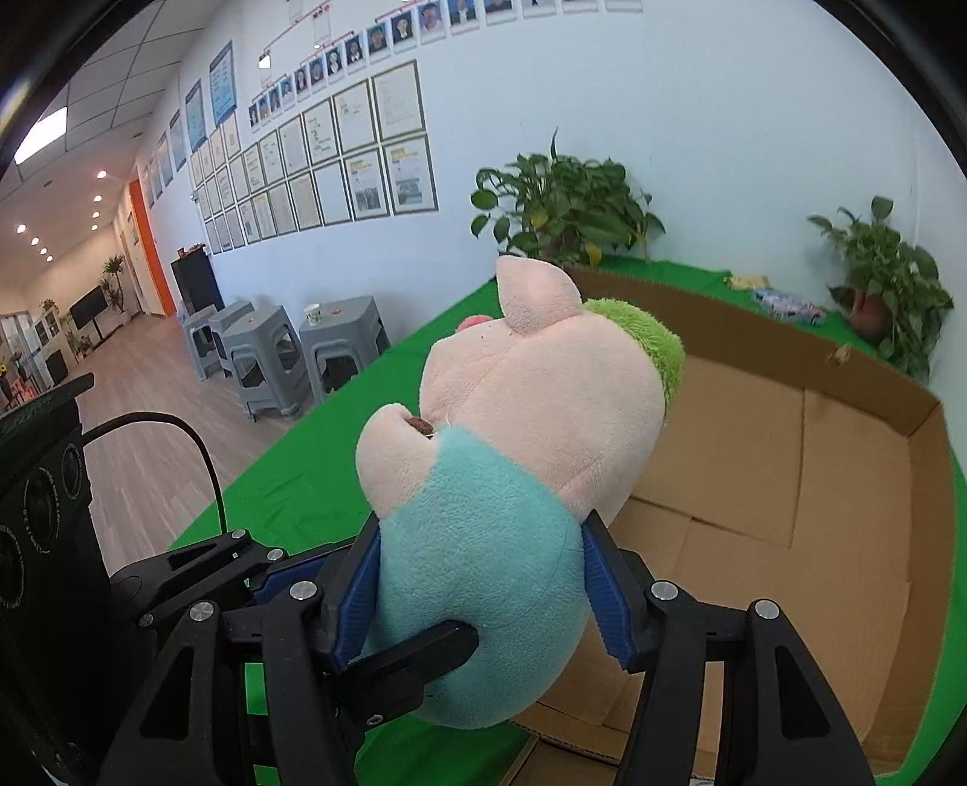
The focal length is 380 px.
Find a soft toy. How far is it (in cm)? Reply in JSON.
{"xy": [535, 429], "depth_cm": 10.6}
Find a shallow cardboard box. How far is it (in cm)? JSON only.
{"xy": [797, 481], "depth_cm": 28.1}
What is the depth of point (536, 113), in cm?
89.5
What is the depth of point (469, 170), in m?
1.163
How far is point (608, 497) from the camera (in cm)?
11.5
